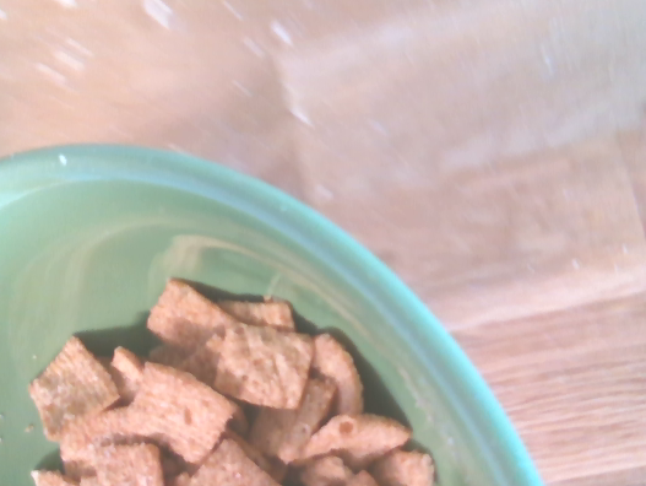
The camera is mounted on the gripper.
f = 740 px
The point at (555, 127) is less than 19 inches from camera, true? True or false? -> true
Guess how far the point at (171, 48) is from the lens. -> 9.8 inches
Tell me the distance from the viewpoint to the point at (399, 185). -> 9.3 inches
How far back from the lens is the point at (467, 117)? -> 9.2 inches
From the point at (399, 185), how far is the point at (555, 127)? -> 2.0 inches
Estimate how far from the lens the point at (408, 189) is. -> 9.3 inches
